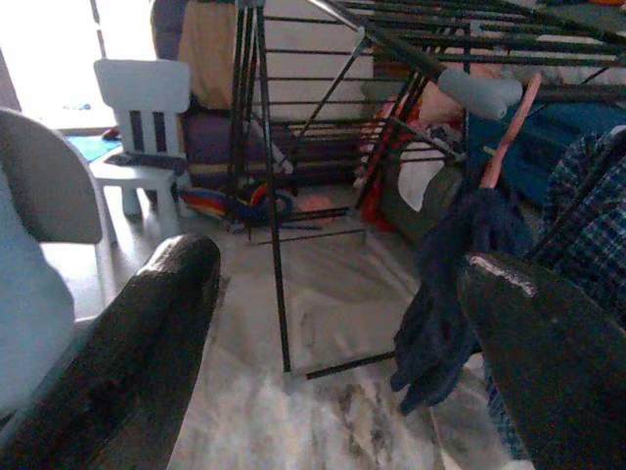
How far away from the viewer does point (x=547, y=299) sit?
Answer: approx. 2.9 inches
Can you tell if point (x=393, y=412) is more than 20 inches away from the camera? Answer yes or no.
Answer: yes
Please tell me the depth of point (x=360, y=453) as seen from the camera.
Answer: approx. 35.7 inches
